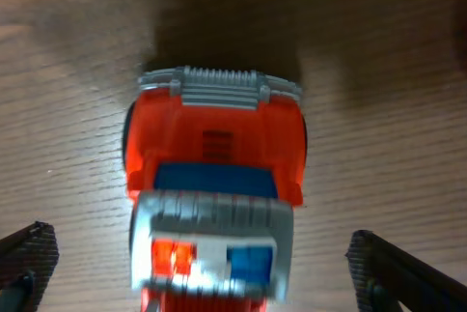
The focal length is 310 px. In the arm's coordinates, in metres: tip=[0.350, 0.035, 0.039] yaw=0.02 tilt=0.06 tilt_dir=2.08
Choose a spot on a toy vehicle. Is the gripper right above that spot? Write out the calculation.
Toy vehicle: at (214, 131)
Where the gripper would land: (199, 251)
Error right in the image ≈ 0.004 m
Error up in the image ≈ 0.035 m
Image right, in the arm's axes = (cos(yaw), sin(yaw)) = (cos(0.02), sin(0.02)) = (1.000, 0.020)
Image up, in the arm's axes = (-sin(yaw), cos(yaw)) = (-0.020, 1.000)
Move = error right × image right + error up × image up = 0.004 × (1.000, 0.020) + 0.035 × (-0.020, 1.000) = (0.003, 0.035) m
New position = tip + move = (0.350, 0.035) + (0.003, 0.035) = (0.353, 0.070) m
Length of the move = √(0.003² + 0.035²) = 0.035 m
Lined up (within 0.02 m)? 0.035 ≥ 0.02, so no
